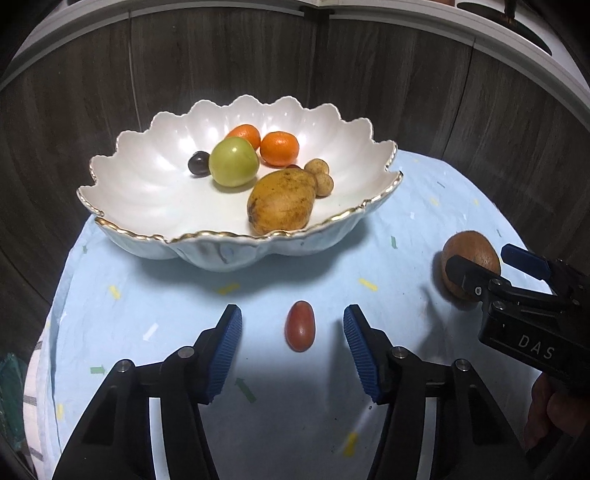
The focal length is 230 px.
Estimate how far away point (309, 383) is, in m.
0.11
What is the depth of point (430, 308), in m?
0.15
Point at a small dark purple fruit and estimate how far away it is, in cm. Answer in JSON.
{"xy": [199, 160], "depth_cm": 21.0}
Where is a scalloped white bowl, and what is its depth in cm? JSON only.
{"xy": [146, 200], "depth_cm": 18.2}
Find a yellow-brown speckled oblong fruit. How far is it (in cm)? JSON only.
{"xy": [281, 199], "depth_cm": 14.7}
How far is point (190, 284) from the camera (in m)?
0.14
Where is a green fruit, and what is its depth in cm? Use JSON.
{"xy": [234, 164], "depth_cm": 18.4}
